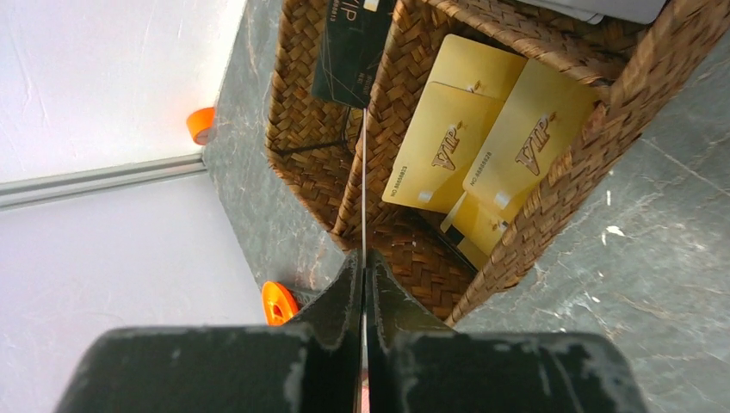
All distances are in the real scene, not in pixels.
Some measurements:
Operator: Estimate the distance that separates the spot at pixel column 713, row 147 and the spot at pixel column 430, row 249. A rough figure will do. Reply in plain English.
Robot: The spot at pixel column 430, row 249 lies at a distance from the spot at pixel column 713, row 147 of about 16 centimetres.
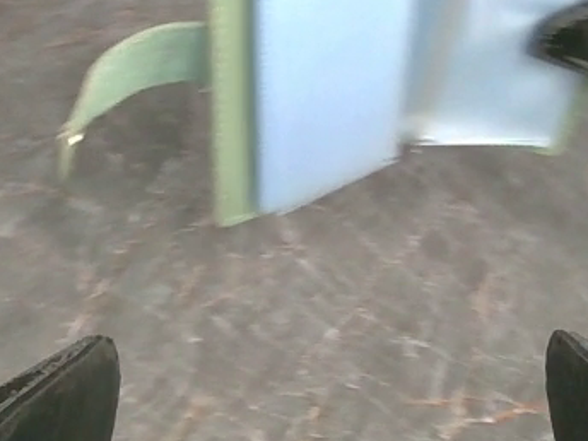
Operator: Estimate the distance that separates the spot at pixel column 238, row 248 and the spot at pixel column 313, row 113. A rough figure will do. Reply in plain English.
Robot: The spot at pixel column 313, row 113 lies at a distance from the spot at pixel column 238, row 248 of about 9 centimetres.
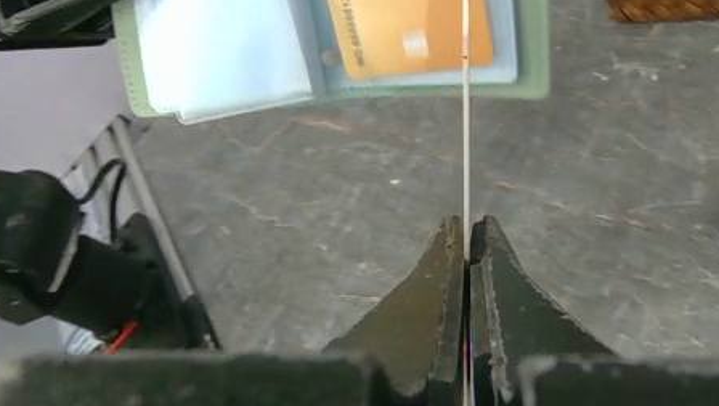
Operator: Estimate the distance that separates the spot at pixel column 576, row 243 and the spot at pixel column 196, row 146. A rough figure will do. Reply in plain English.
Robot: The spot at pixel column 196, row 146 lies at a distance from the spot at pixel column 576, row 243 of about 42 centimetres.
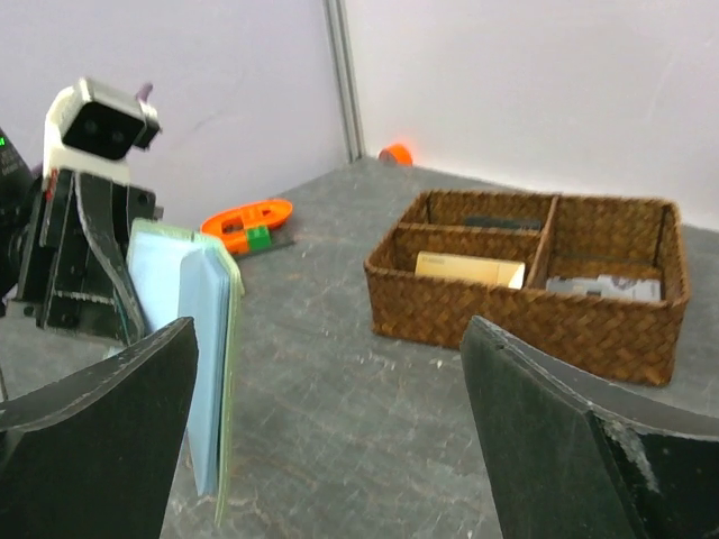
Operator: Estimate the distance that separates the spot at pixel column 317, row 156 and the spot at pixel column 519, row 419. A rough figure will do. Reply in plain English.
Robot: The spot at pixel column 519, row 419 lies at a distance from the spot at pixel column 317, row 156 of about 94 centimetres.
